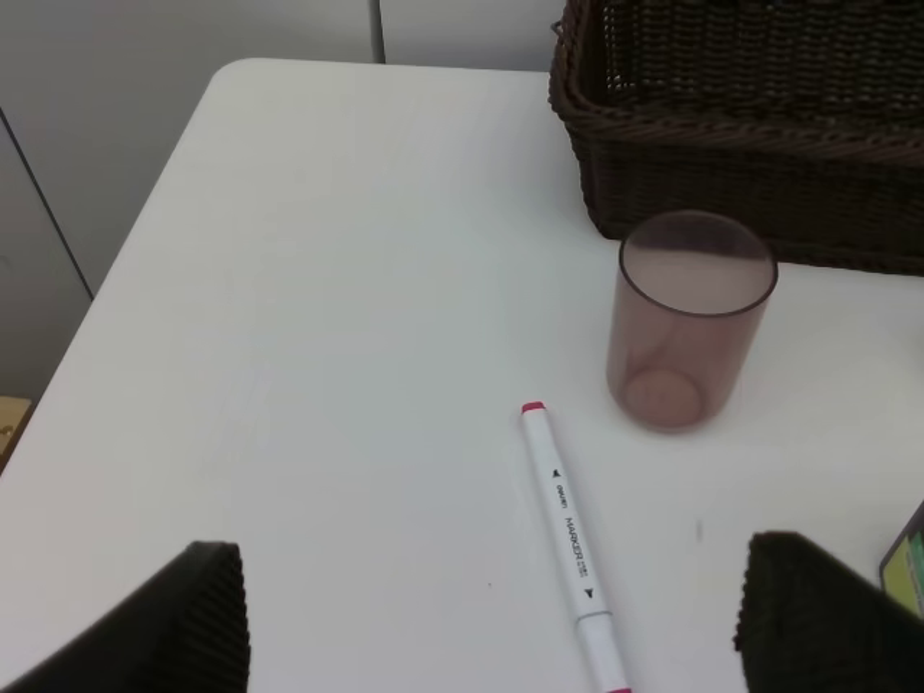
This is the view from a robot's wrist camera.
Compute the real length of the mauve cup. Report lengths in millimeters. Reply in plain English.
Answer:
That's around 101 millimetres.
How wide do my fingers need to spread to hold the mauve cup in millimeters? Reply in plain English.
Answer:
That'd be about 59 millimetres.
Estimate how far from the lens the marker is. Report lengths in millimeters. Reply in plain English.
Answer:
The depth is 359 millimetres.
